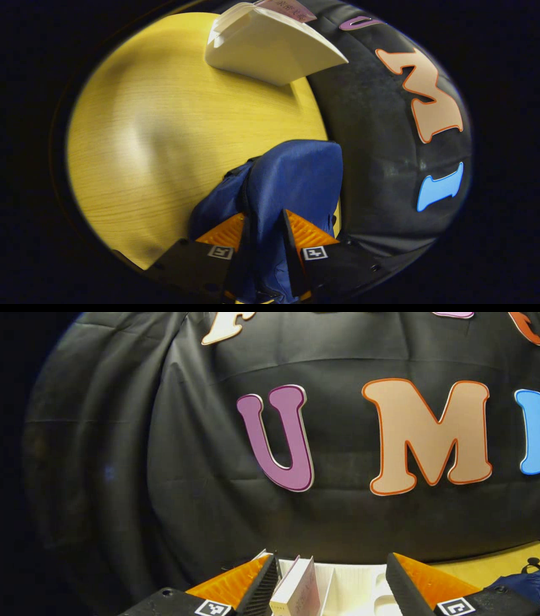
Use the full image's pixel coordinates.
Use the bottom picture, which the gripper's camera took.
(1) distance camera the spot at column 496, row 560
Tell me briefly.
Solution: It's roughly 304 mm from the lens.
(2) The black cloth wall at column 331, row 502 is how far from the camera? Tell me briefly.
Solution: Somewhere near 541 mm.
(3) How far into the scene is the spot at column 216, row 458, counting from the camera? Tell me briefly.
Solution: Its depth is about 681 mm.
(4) 1000 mm: is the spot at column 247, row 357 farther than that from the camera?
Solution: No.
(5) Out of the spot at column 188, row 395 and the spot at column 377, row 333, which is closer in? Tell me briefly.
Solution: The spot at column 377, row 333 is nearer.
(6) Of the two, the spot at column 356, row 575 and the spot at column 318, row 421, which is closest to the camera? Tell me briefly.
Solution: The spot at column 356, row 575 is nearer.
